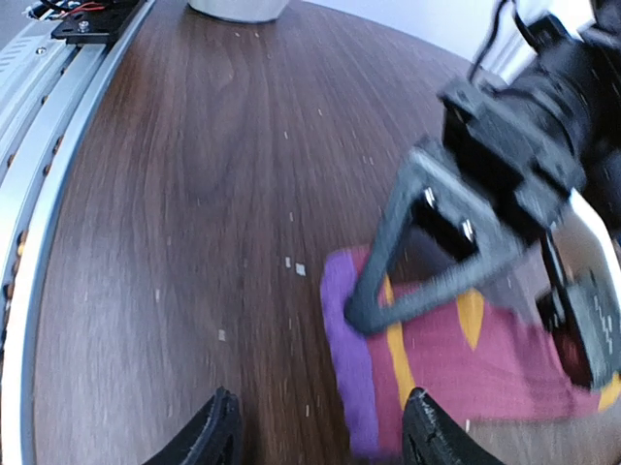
### How far must the end effector travel sideways and vertically to aim directly at the metal rail at pixel 37,173 (m)? Leave out the unit. Positive means right and up.
(-0.156, 0.062)

### how far away is the metal rail at pixel 37,173 from the camera in this shot
[m] Leave out the unit.
0.135

